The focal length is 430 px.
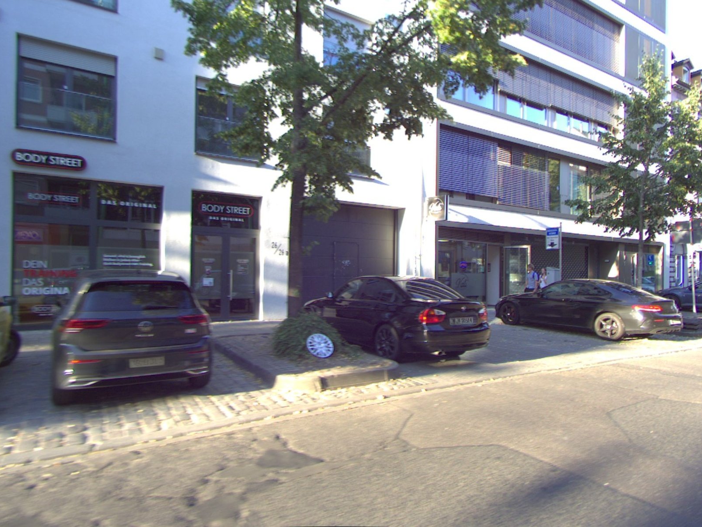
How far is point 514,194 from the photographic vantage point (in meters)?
18.3

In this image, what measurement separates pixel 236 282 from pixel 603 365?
349 inches

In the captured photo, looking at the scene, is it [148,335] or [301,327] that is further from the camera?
[301,327]

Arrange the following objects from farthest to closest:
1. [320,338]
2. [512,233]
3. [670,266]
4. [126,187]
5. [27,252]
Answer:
[670,266] > [512,233] > [126,187] > [27,252] > [320,338]

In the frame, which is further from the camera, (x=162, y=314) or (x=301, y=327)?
(x=301, y=327)

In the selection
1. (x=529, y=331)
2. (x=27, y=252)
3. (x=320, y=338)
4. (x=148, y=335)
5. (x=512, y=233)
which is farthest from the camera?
(x=512, y=233)

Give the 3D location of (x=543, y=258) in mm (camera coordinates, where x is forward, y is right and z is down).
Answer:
(25886, 11359, -307)

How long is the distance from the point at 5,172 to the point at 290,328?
7372 mm

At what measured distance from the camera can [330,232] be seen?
45.9 feet

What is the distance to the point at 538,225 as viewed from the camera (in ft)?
61.9

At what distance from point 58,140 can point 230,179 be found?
3.96 metres

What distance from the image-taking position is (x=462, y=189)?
54.6 ft

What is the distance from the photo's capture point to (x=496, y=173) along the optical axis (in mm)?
17802

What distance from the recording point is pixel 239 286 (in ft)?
39.7

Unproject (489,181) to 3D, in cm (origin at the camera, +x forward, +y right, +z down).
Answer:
(1742, 553, -316)

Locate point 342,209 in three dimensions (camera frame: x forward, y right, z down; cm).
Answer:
(1425, -31, -171)

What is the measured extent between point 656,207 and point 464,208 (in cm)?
589

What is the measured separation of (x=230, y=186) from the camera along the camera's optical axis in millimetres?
11716

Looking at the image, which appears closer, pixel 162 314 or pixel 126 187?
pixel 162 314

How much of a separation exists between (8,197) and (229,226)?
192 inches

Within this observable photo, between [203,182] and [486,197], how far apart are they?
37.2ft

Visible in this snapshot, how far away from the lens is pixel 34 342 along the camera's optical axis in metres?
7.91

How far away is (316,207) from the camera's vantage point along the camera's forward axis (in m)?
7.47
